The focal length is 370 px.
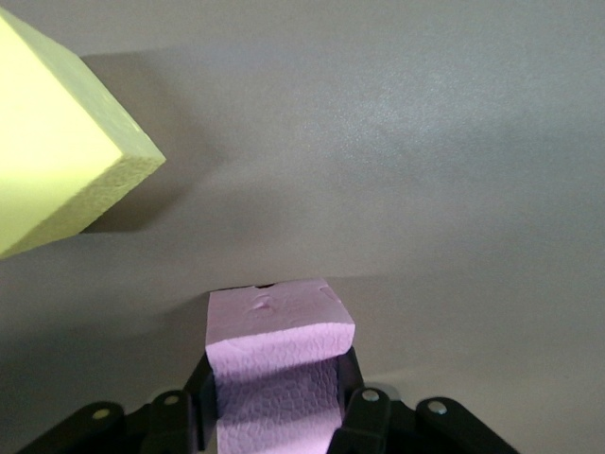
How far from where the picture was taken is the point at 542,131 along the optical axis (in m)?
0.201

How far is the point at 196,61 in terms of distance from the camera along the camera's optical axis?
0.580ft

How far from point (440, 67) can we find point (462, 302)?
0.131 m

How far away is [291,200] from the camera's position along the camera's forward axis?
7.59 inches

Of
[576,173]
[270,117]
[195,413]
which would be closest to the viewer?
[195,413]

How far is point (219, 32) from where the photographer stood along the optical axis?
0.176 metres

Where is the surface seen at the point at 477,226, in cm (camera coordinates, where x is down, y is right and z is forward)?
(-0.1, 9.8, 20.6)

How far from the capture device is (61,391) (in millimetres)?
194

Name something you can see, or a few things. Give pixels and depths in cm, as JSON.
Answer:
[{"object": "loose yellow block", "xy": [57, 161], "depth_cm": 12.4}, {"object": "pink block", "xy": [279, 370], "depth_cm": 13.8}]

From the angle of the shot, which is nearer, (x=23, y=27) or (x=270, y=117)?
(x=23, y=27)

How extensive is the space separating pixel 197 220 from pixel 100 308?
0.069 metres

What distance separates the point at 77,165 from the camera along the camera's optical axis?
0.409 feet

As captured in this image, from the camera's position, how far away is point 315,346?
0.139 meters

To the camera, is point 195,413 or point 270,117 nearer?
point 195,413

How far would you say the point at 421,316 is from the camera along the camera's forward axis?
0.212 m

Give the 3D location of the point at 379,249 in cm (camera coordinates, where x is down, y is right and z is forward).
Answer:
(1.1, 4.1, 20.2)

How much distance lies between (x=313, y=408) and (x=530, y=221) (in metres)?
0.161

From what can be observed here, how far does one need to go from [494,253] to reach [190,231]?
0.171 metres
